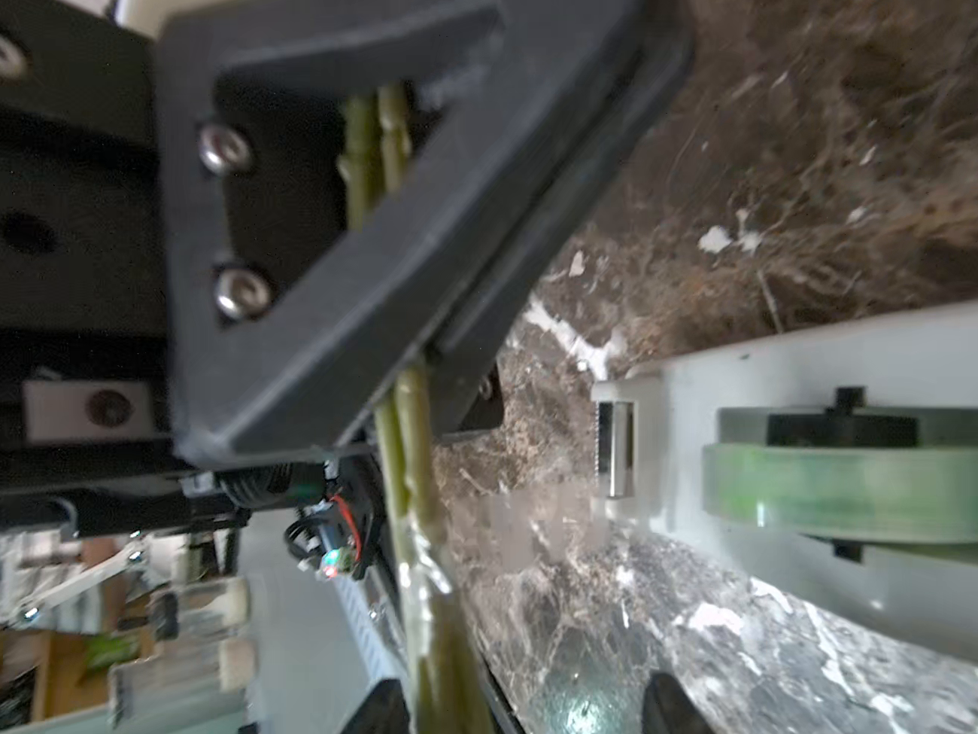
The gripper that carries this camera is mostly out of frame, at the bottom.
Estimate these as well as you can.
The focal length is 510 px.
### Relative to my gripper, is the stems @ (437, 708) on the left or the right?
Left

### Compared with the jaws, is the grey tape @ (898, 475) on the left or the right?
Right

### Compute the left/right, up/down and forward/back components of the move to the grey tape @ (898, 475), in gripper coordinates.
61 mm to the right, 42 mm up, 8 mm forward

